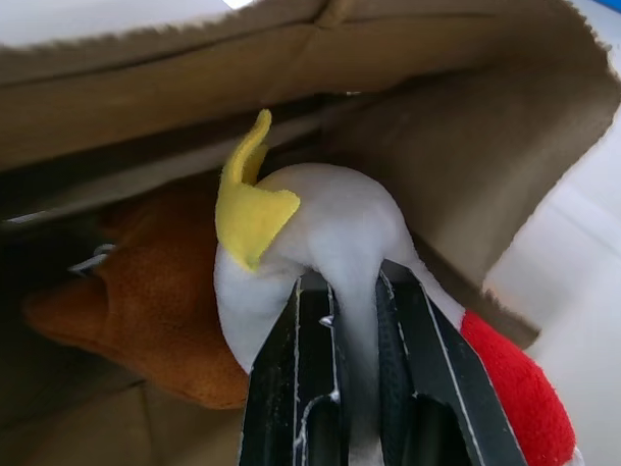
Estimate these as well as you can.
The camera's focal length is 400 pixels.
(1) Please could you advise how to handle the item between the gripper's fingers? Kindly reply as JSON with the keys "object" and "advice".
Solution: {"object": "soft white plush toy", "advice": "Grip it gently but firmly, and lift it slowly so that it does not snag on the paper bag."}
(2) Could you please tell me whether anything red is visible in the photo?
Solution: Yes, there is.
(3) Q: distance between the white chicken plush toy at (330, 215) and the spot at pixel (191, 262)?
Solution: 4.7 cm
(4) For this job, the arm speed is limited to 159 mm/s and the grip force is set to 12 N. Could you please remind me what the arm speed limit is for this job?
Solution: The arm speed limit is 159 mm/s.
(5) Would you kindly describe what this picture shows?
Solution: A black gripper is pinching a soft white toy with yellow and red parts, with a brown soft item beside it inside a brown paper bag.
